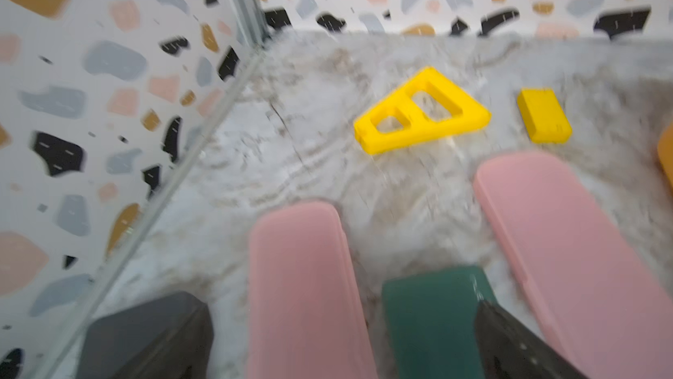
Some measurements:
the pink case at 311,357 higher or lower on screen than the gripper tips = lower
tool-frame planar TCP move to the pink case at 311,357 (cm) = 2 to the left, then 9 down
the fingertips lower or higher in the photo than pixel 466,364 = higher
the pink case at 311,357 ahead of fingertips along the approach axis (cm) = 4
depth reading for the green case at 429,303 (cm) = 17
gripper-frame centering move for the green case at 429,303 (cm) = 5 to the right, then 6 down
